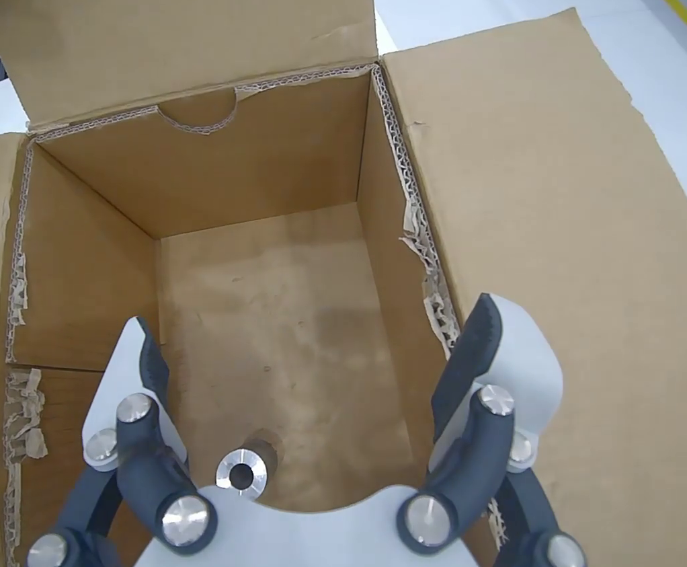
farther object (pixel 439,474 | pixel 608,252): pixel 608,252
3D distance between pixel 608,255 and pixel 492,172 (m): 0.07
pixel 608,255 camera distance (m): 0.16
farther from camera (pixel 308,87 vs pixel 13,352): pixel 308,87
